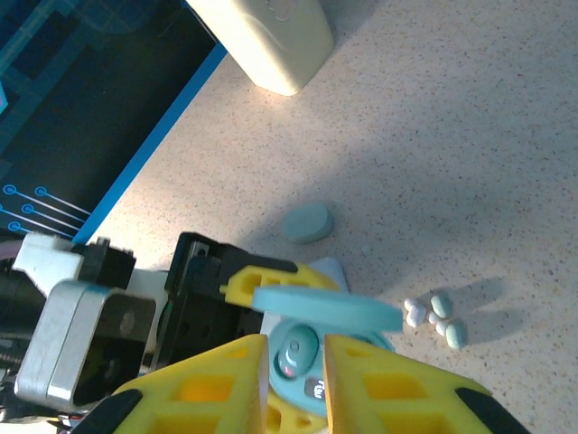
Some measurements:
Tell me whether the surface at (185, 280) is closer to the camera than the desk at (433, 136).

Yes

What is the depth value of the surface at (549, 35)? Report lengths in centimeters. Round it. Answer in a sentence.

From where the picture was taken, the surface at (549, 35) is about 39 centimeters away.

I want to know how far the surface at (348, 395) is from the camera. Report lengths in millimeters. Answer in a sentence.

Looking through the camera, the surface at (348, 395) is about 61 millimeters away.

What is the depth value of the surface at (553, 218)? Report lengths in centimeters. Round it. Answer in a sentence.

In camera coordinates, the surface at (553, 218) has a depth of 32 centimeters.

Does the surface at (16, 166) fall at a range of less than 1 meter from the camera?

Yes

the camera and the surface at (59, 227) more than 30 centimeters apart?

Yes

